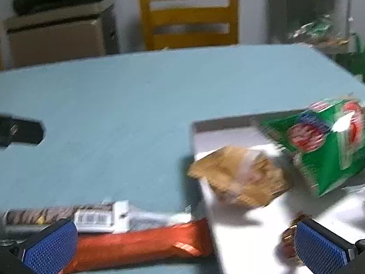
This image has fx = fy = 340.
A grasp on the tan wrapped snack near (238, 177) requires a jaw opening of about 0.061 metres.
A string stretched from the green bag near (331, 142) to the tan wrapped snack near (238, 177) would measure 0.078 metres.
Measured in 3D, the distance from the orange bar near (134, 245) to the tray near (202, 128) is 0.151 metres.
